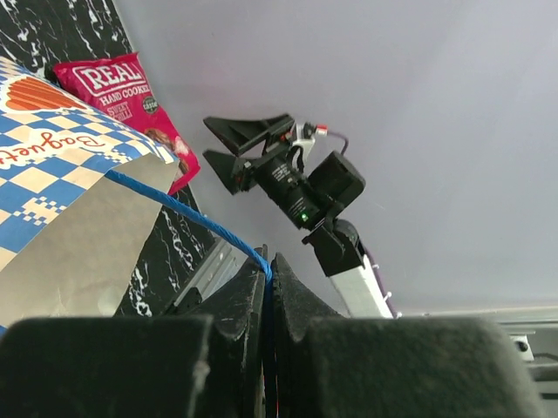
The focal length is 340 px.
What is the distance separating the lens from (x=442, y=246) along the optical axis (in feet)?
2.428

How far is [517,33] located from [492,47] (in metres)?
0.036

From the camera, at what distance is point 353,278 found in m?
0.490

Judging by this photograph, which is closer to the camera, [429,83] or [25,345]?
[25,345]

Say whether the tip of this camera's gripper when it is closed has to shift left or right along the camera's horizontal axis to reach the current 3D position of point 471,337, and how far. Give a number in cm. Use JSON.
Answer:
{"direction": "right", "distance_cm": 2.1}

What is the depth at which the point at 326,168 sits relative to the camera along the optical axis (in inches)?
18.63

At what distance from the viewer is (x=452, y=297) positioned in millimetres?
798

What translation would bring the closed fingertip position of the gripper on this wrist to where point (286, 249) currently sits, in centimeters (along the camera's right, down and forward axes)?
(3.6, 7.6, 70.5)

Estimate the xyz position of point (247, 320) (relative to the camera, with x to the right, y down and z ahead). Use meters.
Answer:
(-0.005, 0.023, 0.071)

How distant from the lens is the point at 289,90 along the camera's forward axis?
0.667 m

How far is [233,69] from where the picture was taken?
0.677 meters

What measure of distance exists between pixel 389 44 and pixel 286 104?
21.2 cm

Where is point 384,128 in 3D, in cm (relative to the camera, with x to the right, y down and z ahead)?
(21.4, -15.9, 65.3)

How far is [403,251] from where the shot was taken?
30.35 inches

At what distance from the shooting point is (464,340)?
1.26 inches

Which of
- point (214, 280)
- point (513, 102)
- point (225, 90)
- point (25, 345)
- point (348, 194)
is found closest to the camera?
point (25, 345)

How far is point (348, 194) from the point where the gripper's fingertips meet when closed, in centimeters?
34.9

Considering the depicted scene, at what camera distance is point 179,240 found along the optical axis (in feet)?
2.322

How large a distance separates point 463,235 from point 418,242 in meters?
0.091

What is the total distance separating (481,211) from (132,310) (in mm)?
682

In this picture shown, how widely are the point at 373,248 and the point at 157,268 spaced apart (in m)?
0.474

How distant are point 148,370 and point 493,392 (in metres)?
0.030

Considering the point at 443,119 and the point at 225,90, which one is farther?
the point at 225,90

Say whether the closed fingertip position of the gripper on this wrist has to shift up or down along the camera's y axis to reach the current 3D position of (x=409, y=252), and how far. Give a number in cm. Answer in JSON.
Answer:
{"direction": "down", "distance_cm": 7.5}

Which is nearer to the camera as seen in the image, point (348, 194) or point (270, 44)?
point (348, 194)

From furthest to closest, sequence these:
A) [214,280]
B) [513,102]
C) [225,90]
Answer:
1. [214,280]
2. [225,90]
3. [513,102]

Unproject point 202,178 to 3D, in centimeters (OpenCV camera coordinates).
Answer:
(-16.5, -7.6, 80.9)
